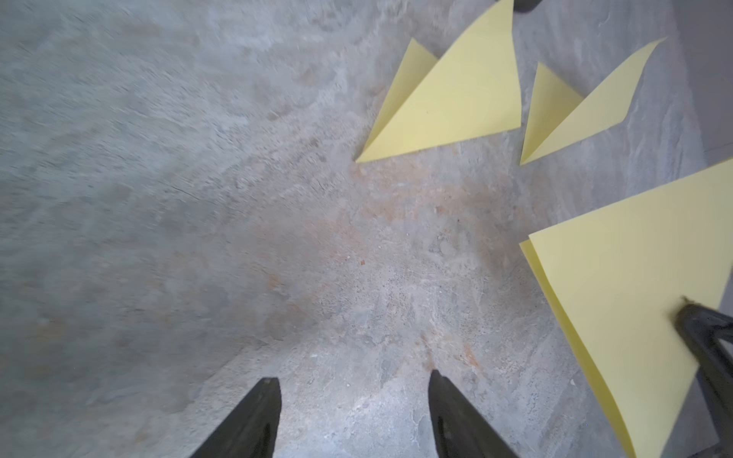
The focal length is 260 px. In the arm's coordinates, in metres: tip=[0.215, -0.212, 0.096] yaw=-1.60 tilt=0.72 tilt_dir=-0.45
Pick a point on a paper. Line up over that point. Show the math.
Paper: pixel (634, 297)
Where the gripper would land: (315, 340)
Gap right in the picture ≈ 0.189 m
Gap up in the picture ≈ 0.028 m
Picture right, in the arm's axes = (cos(yaw), sin(yaw)) = (cos(-1.60), sin(-1.60)) = (-0.029, -1.000)
Picture up, in the arm's axes = (-sin(yaw), cos(yaw)) = (1.000, -0.029)
Move = gap right × picture right + gap up × picture up = 0.189 × (-0.029, -1.000) + 0.028 × (1.000, -0.029) = (0.023, -0.190) m
Target = tip + move = (0.215, -0.212) + (0.023, -0.190) = (0.238, -0.402) m
Distance to move = √(0.023² + (-0.190)²) = 0.191 m
Lined up before moving (within 0.02 m)? 0.191 ≥ 0.02, so no
